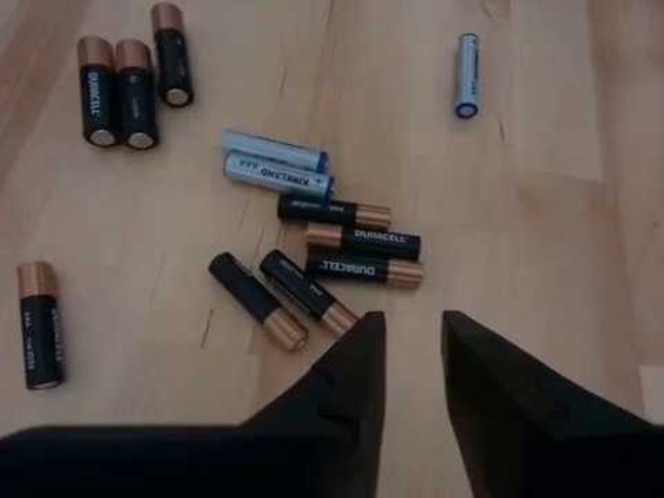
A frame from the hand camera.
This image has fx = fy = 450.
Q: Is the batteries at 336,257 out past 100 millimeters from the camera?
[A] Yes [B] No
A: A
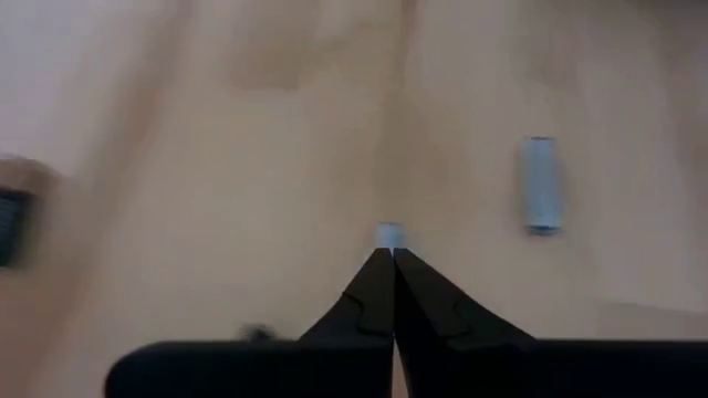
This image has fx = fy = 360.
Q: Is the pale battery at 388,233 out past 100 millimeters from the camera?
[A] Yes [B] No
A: A
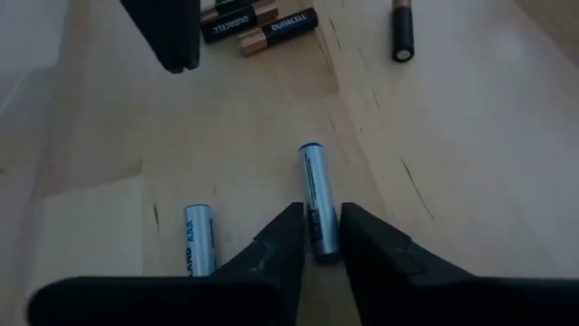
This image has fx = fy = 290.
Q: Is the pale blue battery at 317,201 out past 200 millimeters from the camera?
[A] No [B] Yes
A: A
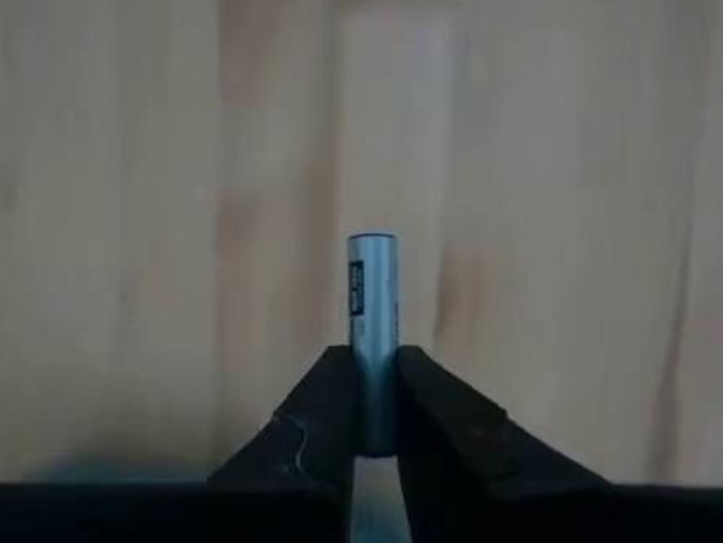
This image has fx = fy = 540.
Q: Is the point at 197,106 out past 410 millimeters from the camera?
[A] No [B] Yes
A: A
